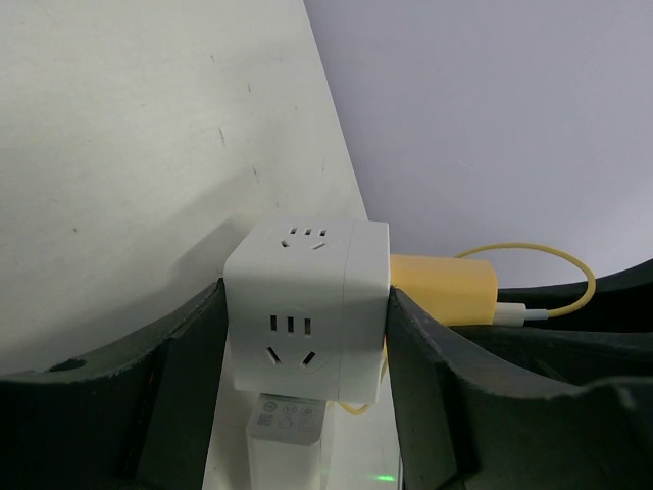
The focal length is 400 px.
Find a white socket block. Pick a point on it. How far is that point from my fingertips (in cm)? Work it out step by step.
Where the fingertips would meet: pixel (309, 295), depth ≈ 14.9 cm
White socket block: pixel (307, 280), depth ≈ 13.5 cm
Forward = object depth - fingertip depth = 13.5 - 14.9 = -1.4 cm
Right of the fingertips ≈ 0.0 cm
Down from the fingertips ≈ -0.7 cm
Total distance = √(forward² + right² + down²) = √((-1.4)² + 0.0² + (-0.7)²) = 1.6 cm
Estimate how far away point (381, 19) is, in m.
0.489
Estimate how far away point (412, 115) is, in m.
0.535
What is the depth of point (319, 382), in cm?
15.3
